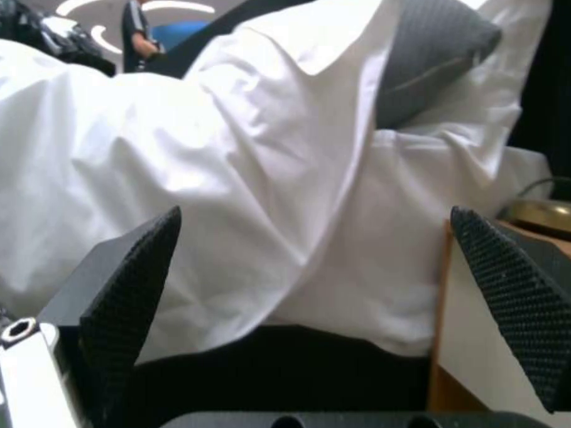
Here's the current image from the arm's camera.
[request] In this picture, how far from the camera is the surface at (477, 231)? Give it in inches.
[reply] 4.1 inches
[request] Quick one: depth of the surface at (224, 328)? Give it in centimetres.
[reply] 31.3 centimetres
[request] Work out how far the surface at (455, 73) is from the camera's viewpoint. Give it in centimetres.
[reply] 39.3 centimetres
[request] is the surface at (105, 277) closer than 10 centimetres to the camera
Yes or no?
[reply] Yes
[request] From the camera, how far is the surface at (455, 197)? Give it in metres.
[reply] 0.407 metres
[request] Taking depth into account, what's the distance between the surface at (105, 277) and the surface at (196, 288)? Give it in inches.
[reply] 9.3 inches
